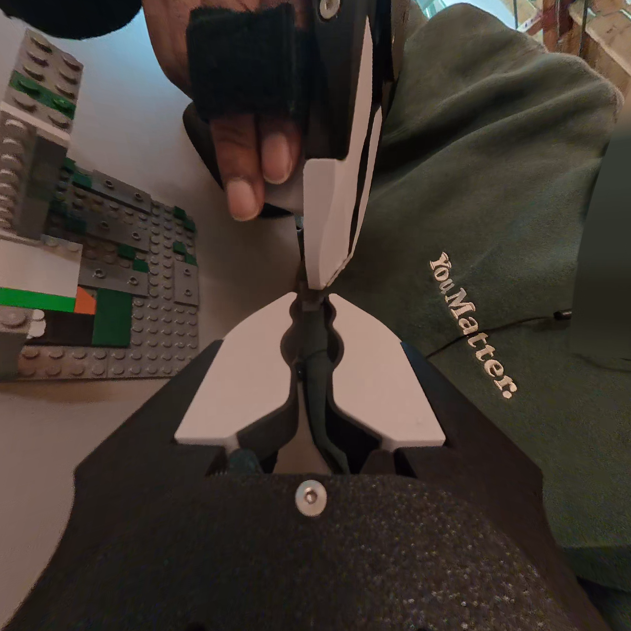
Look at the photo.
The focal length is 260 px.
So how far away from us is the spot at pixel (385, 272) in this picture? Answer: roughly 23.8 centimetres
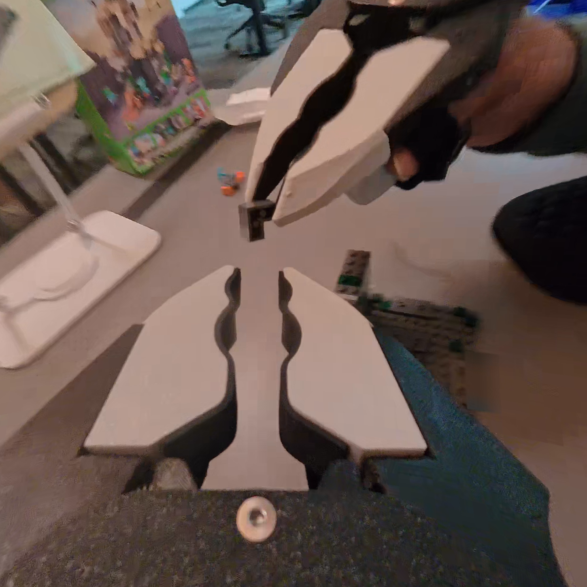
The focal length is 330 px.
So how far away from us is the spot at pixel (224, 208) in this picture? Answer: roughly 43.0 centimetres
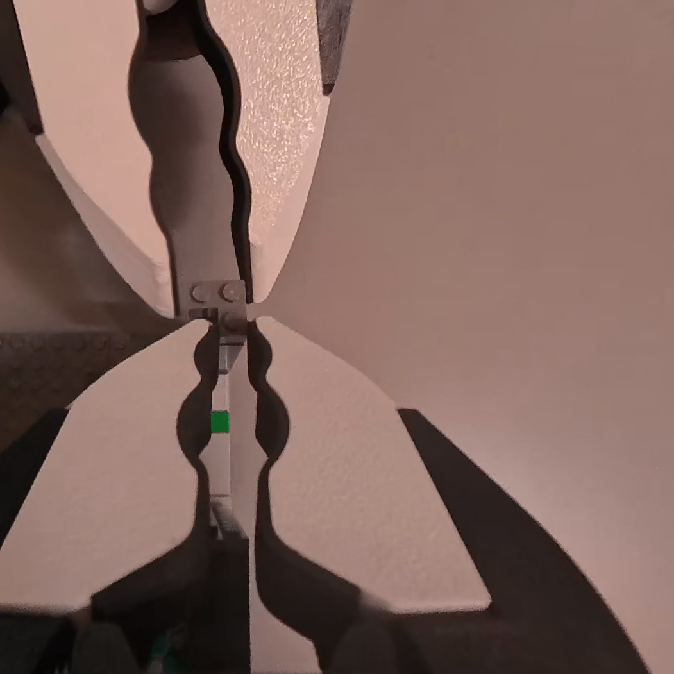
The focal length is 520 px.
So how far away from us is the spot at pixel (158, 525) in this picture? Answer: roughly 6.8 centimetres
